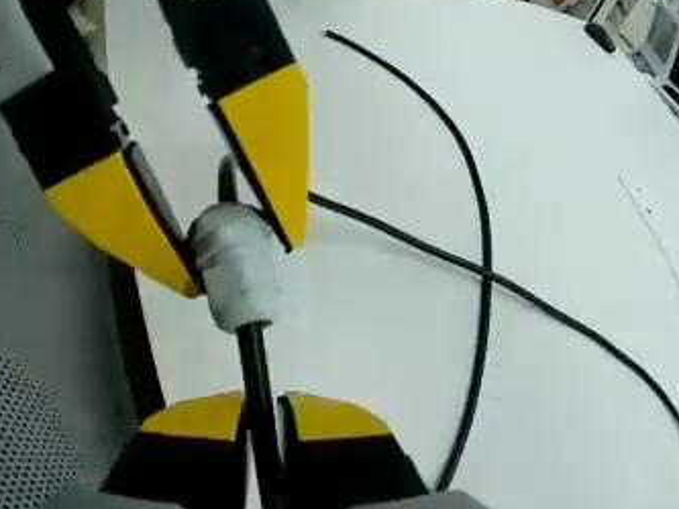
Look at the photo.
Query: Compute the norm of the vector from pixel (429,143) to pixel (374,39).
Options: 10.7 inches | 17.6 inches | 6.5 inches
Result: 6.5 inches
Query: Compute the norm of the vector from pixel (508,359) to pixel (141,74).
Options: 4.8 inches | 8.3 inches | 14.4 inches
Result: 14.4 inches
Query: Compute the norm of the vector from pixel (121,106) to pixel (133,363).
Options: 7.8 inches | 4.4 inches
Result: 7.8 inches
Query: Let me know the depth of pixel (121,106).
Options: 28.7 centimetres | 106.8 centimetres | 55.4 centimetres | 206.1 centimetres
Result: 28.7 centimetres
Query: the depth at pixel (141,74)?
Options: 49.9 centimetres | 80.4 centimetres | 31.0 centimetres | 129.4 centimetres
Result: 31.0 centimetres
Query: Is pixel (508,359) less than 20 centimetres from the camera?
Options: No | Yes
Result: No
